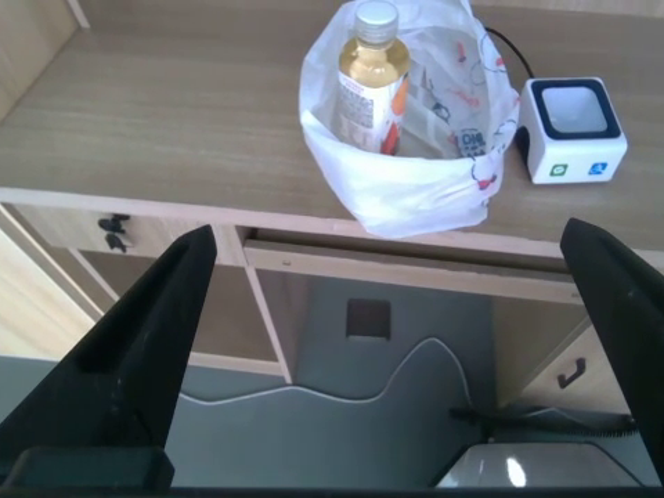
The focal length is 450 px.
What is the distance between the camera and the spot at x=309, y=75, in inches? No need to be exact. The camera is 18 inches from the spot at x=309, y=75.
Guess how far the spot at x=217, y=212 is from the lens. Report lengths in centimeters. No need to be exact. Close to 49 centimeters.
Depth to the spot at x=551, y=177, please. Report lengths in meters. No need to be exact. About 0.49 meters.
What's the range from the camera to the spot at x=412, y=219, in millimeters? Estimated at 418 millimeters.
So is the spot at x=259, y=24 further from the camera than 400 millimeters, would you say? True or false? True
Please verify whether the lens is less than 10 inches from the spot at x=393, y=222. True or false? False
